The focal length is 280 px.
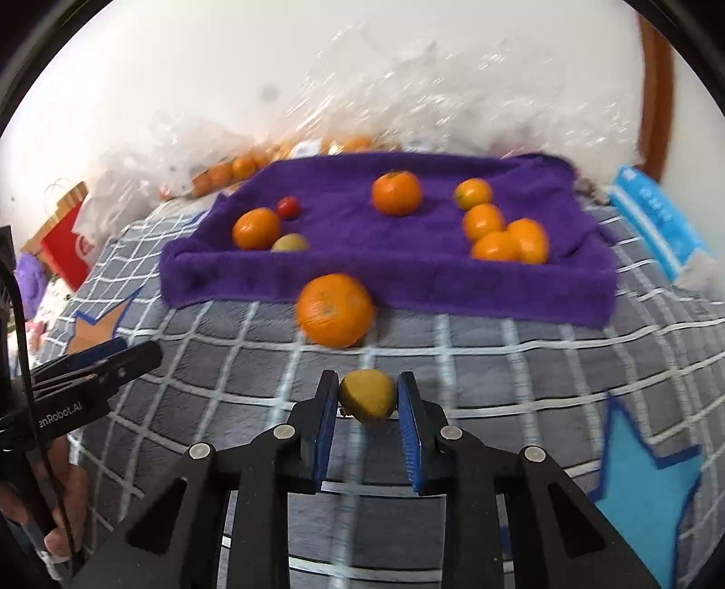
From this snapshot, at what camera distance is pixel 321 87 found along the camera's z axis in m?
0.308

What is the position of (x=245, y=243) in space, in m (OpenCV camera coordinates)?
(-0.102, -0.054, 0.214)

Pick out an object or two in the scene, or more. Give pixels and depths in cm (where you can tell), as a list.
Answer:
- checked cloth [499, 363]: 14.0 cm
- purple towel [408, 281]: 15.6 cm
- small red fruit [288, 207]: 24.8 cm
- large orange [335, 311]: 14.1 cm
- blue packet [653, 222]
- small yellow fruit [368, 395]: 10.9 cm

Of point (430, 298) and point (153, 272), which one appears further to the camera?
point (153, 272)

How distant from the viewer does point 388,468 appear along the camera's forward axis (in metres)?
0.109

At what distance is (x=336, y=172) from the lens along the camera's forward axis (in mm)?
301

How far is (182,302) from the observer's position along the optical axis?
19.2 cm

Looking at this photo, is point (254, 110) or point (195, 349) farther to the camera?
point (254, 110)

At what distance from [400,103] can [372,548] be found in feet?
1.475

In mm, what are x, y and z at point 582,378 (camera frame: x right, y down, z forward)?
(125, 41, 123)

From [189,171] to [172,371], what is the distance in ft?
1.089

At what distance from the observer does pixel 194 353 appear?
0.160 m

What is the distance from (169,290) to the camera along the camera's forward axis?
18.7 cm

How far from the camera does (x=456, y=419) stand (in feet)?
0.399

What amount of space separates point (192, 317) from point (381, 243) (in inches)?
6.26

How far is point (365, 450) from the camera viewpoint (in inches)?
4.56

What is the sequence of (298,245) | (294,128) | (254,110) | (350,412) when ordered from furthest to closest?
(254,110), (294,128), (298,245), (350,412)

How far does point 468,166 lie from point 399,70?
0.198 metres
